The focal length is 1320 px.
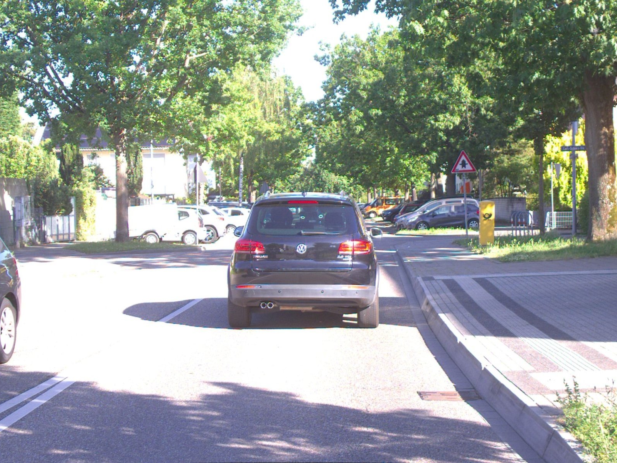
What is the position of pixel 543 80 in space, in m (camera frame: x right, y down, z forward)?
(5.17, -3.29, 29.16)

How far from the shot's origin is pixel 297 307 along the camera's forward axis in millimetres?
15071

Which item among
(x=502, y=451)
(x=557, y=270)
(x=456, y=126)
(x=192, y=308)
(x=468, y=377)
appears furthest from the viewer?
(x=456, y=126)

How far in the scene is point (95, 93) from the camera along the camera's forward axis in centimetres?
4272

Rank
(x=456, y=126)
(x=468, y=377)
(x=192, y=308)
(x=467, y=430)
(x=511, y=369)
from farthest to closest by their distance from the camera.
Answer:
(x=456, y=126) > (x=192, y=308) > (x=468, y=377) > (x=511, y=369) > (x=467, y=430)

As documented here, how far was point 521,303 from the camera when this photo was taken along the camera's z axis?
17.6 metres

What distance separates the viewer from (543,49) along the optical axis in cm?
2853

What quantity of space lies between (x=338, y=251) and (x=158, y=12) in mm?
30355

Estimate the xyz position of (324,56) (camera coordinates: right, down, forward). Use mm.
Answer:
(929, -10089, 76843)

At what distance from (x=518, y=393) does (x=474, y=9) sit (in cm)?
2406

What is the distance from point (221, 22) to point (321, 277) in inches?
1131

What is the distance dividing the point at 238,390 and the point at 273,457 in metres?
2.86

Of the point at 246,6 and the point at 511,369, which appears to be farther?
the point at 246,6

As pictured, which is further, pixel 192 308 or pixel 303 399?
pixel 192 308

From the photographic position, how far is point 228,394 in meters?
10.8

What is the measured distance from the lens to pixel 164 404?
10140 millimetres

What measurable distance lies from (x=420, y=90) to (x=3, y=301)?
60.6m

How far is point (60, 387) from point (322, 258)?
4.78 meters

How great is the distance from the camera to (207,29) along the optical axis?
42414 millimetres

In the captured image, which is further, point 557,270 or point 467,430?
point 557,270

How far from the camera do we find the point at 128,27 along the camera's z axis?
162 ft

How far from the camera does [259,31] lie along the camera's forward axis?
1787 inches

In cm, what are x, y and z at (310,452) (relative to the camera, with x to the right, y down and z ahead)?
(1, 139, 839)
